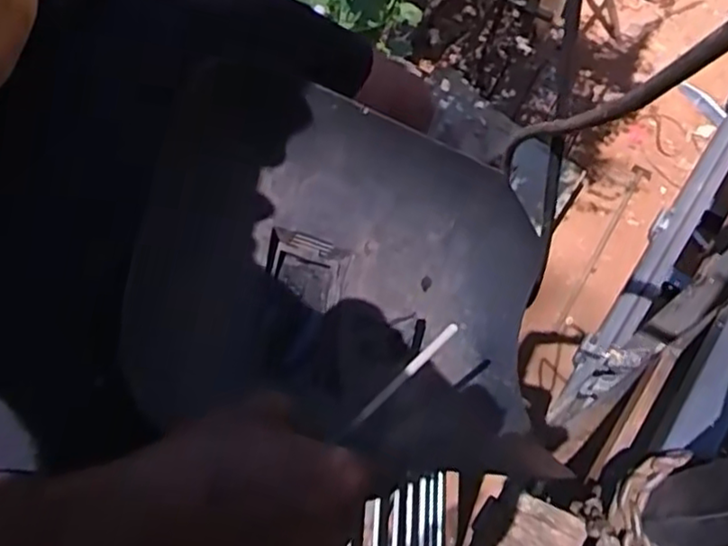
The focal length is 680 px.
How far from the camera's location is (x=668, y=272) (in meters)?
1.90

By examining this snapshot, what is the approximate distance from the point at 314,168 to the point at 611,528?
16.19 inches

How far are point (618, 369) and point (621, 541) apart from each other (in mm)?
694

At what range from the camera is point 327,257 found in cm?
51.5

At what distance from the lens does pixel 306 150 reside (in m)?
0.48

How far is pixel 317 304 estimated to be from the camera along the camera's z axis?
50.5 cm

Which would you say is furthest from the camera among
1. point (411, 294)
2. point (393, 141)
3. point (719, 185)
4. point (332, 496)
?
point (719, 185)

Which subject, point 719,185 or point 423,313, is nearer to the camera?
point 423,313

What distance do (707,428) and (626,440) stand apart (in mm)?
201

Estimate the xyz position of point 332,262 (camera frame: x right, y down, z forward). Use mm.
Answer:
(-23, -8, 518)

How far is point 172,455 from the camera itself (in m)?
0.29

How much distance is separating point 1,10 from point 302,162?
0.20 m

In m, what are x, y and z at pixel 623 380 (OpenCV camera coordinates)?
(0.457, 0.190, 1.181)

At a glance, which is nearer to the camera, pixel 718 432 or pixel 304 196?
pixel 304 196

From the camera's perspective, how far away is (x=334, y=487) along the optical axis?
0.942ft

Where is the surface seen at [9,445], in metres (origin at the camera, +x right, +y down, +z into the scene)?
(-0.159, 0.077, 0.316)

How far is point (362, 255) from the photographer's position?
0.52 meters

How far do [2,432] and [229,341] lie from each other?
165mm

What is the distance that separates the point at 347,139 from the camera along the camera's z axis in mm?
484

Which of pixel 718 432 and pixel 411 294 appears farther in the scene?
pixel 718 432

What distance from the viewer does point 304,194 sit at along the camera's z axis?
49.2cm

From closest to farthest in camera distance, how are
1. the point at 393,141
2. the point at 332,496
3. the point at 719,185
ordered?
the point at 332,496, the point at 393,141, the point at 719,185

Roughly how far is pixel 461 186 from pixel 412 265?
7.4cm
